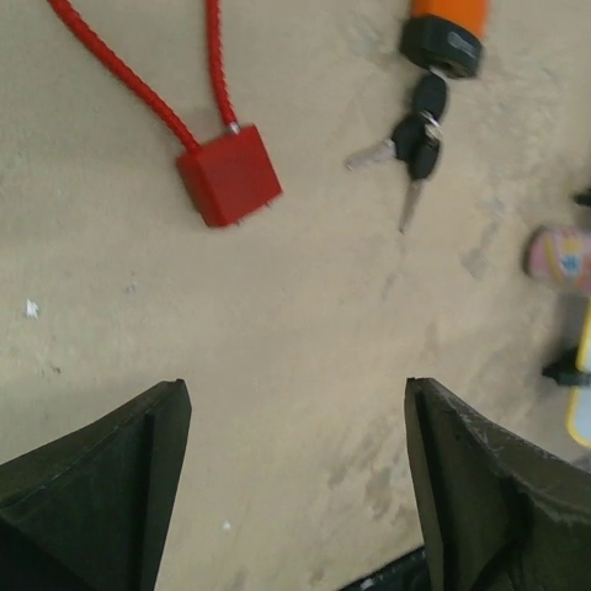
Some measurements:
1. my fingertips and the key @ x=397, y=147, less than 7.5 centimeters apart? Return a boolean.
false
